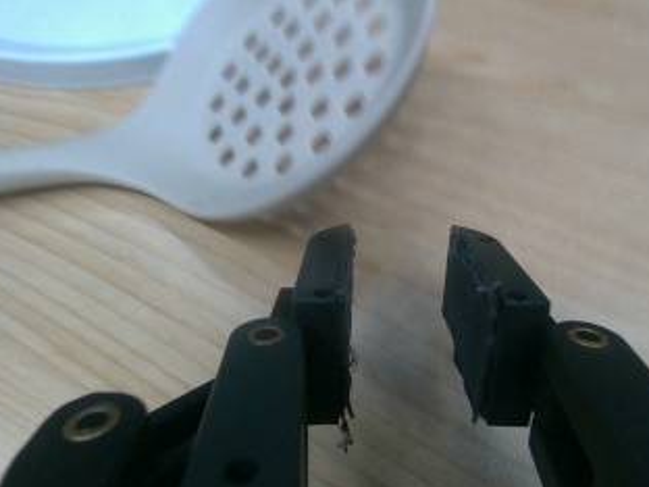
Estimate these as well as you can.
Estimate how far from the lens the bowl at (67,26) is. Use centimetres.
roughly 18.8 centimetres

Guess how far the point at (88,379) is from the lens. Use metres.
roughly 0.120 metres

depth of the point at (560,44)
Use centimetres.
roughly 18.8 centimetres

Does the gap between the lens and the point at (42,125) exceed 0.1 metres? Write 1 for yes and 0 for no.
1

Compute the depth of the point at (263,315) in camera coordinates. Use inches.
roughly 5.0 inches

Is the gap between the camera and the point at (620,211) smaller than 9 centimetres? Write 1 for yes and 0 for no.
0

